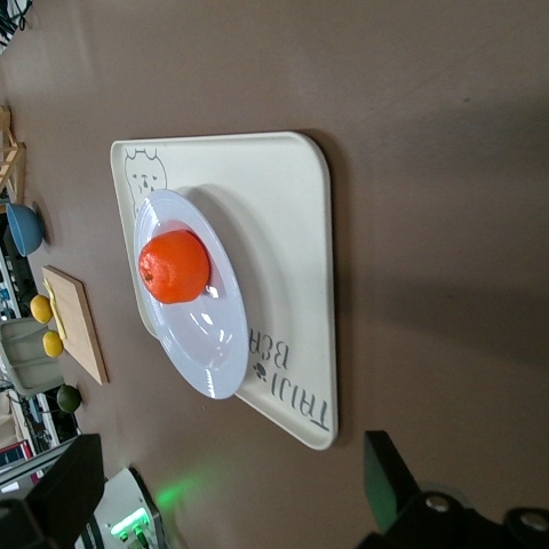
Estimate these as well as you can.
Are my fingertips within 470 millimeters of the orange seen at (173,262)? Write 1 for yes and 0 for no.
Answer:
1
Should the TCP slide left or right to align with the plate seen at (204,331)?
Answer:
Left.
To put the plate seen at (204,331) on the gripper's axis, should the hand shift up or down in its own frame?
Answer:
Down.
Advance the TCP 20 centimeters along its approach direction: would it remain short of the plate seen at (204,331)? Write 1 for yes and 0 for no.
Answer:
1
